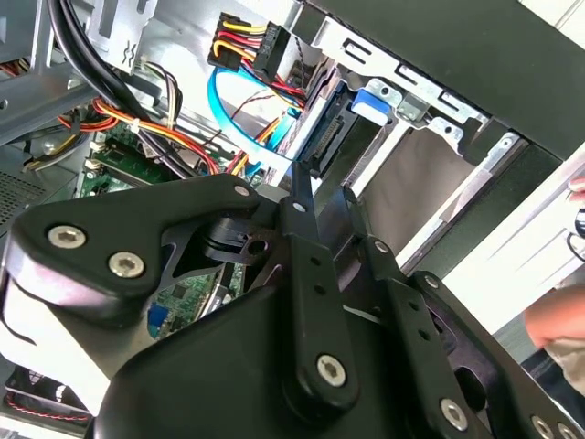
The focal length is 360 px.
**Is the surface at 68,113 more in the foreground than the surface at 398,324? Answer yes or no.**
No

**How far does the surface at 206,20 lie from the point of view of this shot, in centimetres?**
~29 centimeters

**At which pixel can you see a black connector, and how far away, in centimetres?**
325,146, 18 centimeters

